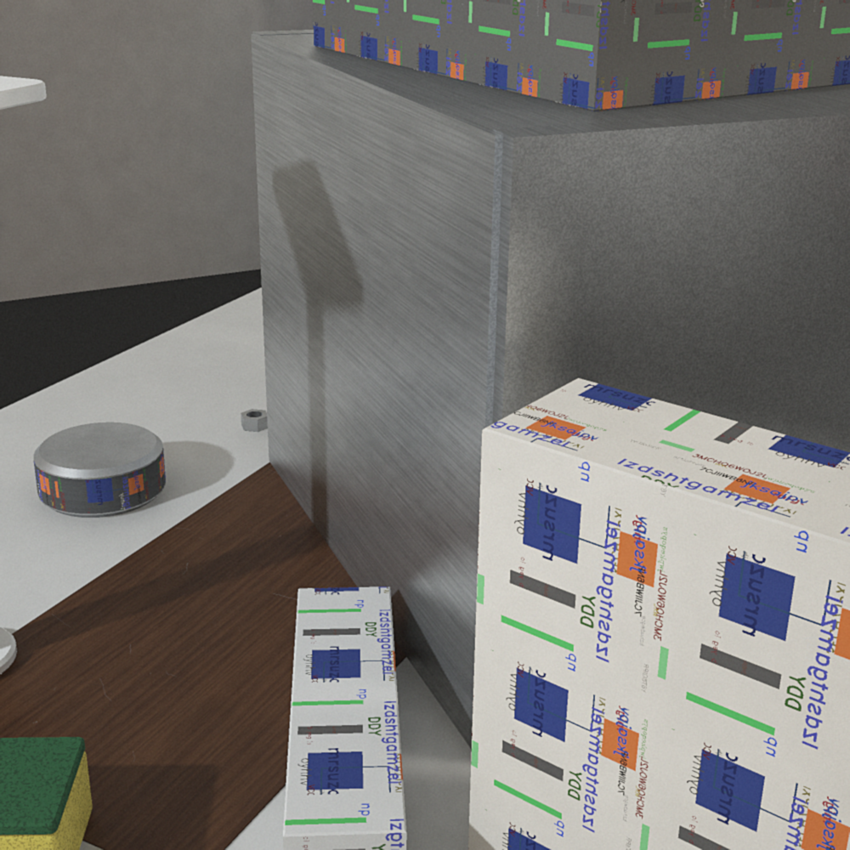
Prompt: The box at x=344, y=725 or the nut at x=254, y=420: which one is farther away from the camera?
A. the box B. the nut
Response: B.

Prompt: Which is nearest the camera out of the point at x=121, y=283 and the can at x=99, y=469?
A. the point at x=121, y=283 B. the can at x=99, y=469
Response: B.

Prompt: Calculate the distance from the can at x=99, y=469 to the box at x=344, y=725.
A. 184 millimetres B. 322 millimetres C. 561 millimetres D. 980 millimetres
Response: B.

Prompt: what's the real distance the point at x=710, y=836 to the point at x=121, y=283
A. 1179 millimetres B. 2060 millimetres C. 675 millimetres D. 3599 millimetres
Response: D.

